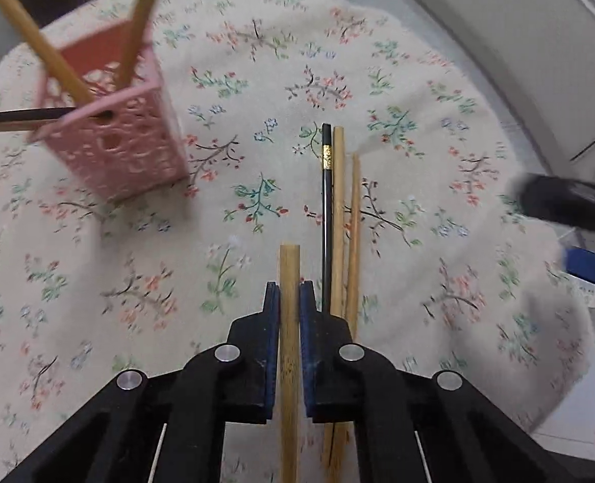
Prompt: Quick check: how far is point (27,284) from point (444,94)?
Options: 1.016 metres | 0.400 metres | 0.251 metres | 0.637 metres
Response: 0.400 metres

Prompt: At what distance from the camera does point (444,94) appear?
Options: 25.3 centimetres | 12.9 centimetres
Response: 25.3 centimetres

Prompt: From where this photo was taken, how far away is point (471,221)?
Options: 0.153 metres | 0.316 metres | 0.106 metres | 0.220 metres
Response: 0.220 metres

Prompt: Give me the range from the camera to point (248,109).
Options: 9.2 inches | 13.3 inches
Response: 9.2 inches

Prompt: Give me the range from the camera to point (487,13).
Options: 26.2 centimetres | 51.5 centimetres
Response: 51.5 centimetres

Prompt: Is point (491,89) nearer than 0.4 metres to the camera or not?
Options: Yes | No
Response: No

